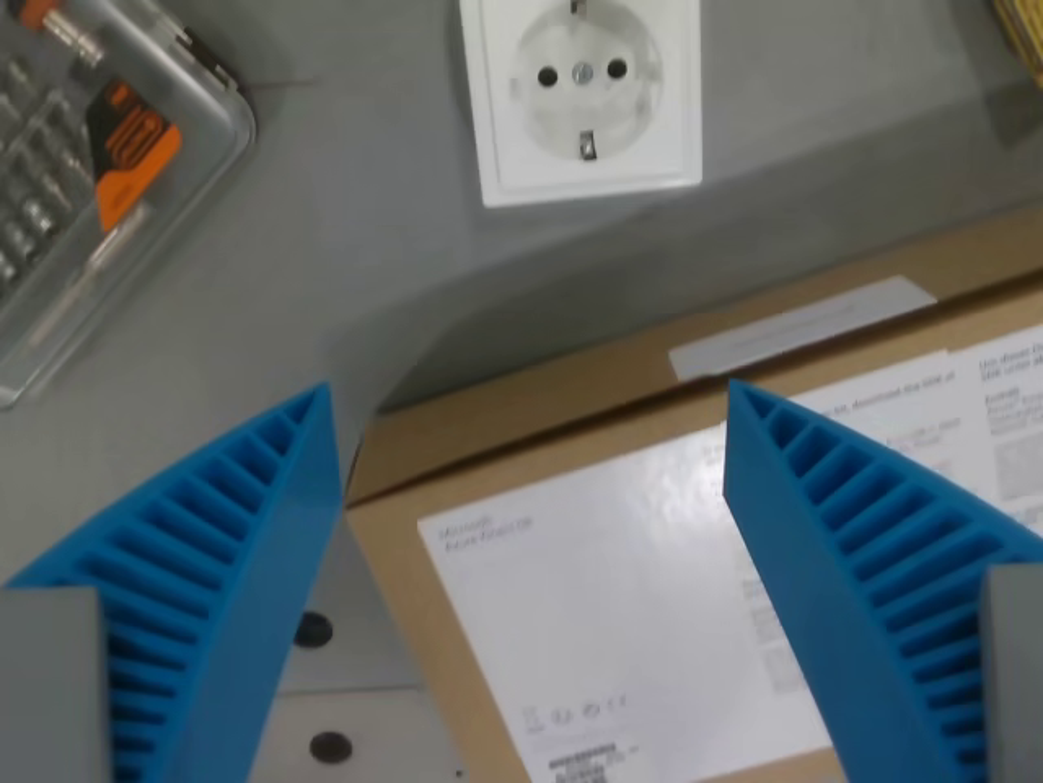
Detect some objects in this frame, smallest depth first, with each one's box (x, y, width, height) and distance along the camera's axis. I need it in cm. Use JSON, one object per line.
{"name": "white power socket", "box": [461, 0, 241, 207], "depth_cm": 27.4}
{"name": "transparent plastic tool case", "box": [0, 0, 254, 409], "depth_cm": 28.5}
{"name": "brown cardboard box", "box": [349, 212, 694, 571], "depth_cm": 29.1}

